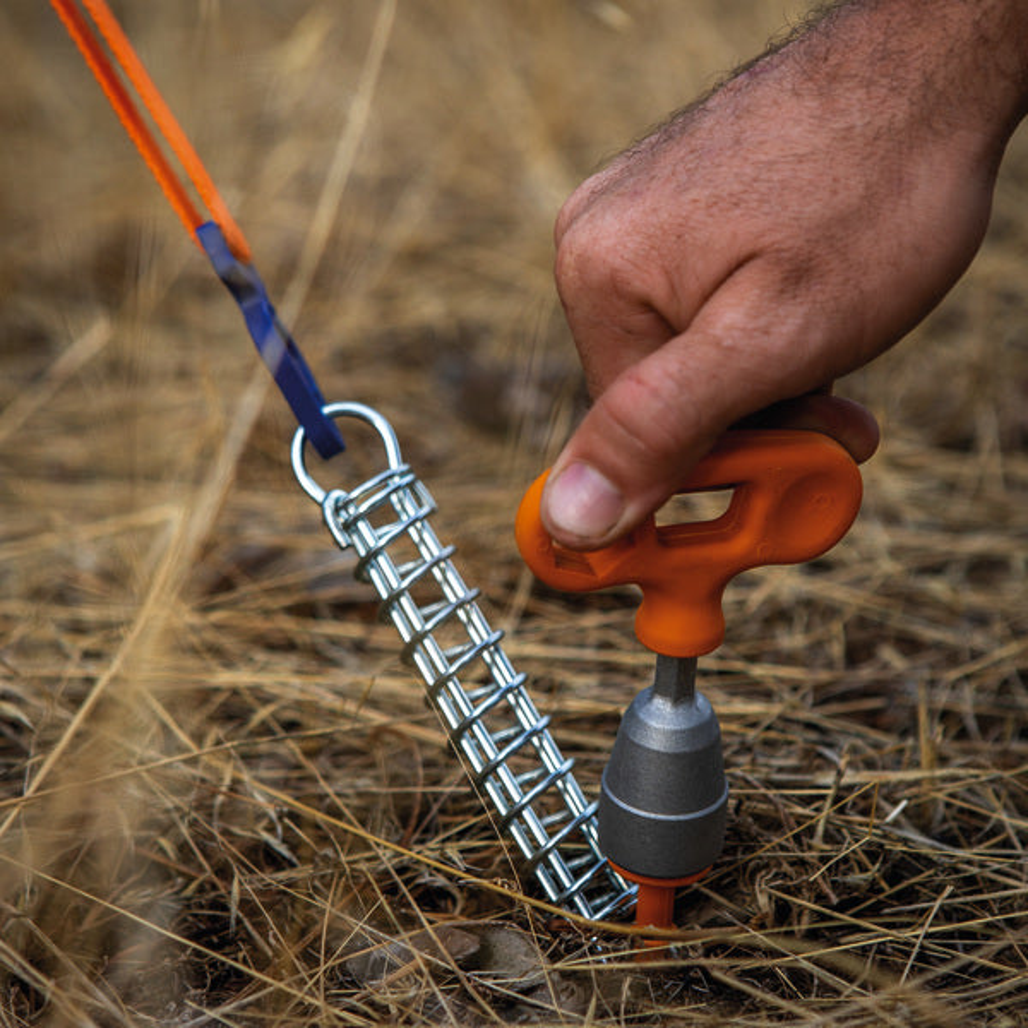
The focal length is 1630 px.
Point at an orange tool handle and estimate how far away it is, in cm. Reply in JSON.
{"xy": [715, 550], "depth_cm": 35.1}
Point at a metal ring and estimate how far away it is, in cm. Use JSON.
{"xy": [343, 413], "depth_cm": 39.9}
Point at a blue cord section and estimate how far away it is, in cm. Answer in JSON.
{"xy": [273, 343], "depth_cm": 37.8}
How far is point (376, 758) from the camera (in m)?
0.475
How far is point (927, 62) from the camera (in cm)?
33.7
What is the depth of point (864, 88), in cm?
33.8
